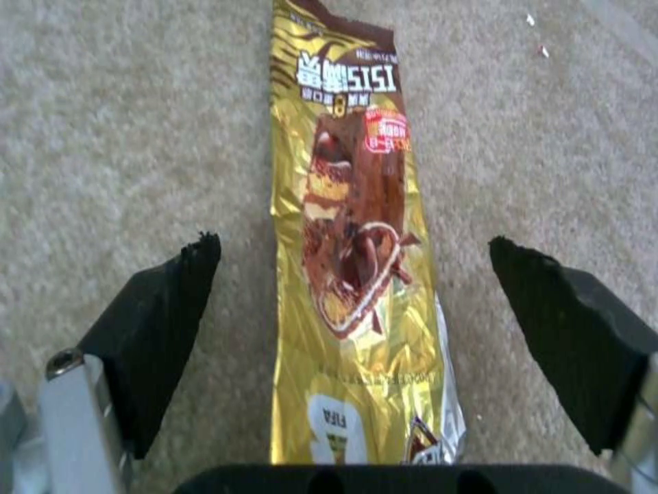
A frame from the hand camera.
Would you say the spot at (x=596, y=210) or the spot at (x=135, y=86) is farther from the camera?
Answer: I think the spot at (x=596, y=210).
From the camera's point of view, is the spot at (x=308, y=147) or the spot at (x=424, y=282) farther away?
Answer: The spot at (x=308, y=147).
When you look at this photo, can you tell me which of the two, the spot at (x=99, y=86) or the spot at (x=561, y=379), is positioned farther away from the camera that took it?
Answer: That's the spot at (x=99, y=86).
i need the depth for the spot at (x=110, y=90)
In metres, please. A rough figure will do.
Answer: Depth: 0.15 m.
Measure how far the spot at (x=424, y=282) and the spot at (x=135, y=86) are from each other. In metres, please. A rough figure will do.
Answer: I get 0.15 m.
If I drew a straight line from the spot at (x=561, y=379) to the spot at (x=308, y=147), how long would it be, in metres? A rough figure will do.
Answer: My estimate is 0.11 m.
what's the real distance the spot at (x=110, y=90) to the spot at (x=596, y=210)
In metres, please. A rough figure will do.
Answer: Roughly 0.26 m.
